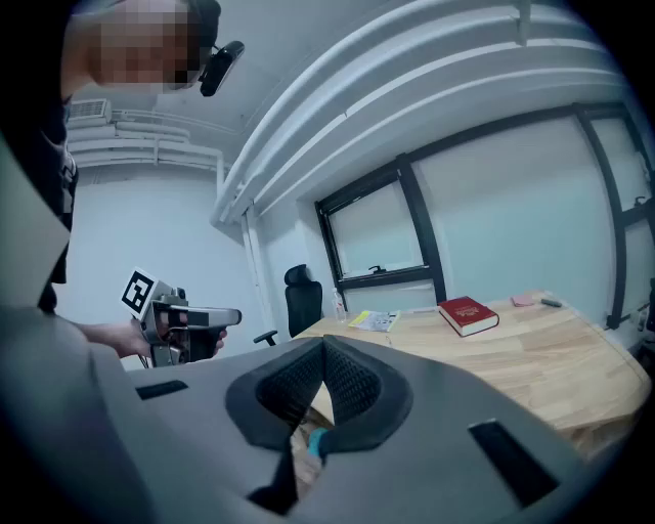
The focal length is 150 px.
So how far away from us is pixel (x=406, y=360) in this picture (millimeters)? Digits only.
63
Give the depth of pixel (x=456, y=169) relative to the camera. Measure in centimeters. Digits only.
80.8
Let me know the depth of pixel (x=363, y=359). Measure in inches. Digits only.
2.7
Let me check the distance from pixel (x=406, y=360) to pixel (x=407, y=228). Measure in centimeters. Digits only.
127.3
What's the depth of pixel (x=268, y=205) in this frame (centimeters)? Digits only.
176.0
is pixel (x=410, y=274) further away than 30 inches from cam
yes
